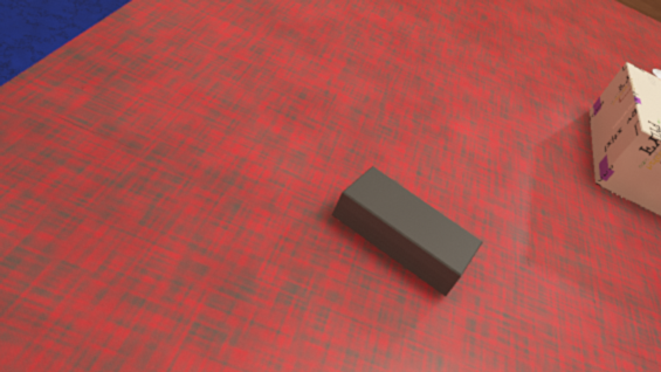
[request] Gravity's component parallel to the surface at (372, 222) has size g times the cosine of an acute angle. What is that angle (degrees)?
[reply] Approx. 1 deg
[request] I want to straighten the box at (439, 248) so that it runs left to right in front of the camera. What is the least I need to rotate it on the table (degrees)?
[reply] Approx. 34 deg
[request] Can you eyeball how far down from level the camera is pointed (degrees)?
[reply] Approx. 40 deg
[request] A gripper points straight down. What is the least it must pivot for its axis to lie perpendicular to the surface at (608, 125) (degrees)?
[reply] Approx. 90 deg
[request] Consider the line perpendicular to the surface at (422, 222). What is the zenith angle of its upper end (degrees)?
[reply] Approx. 0 deg
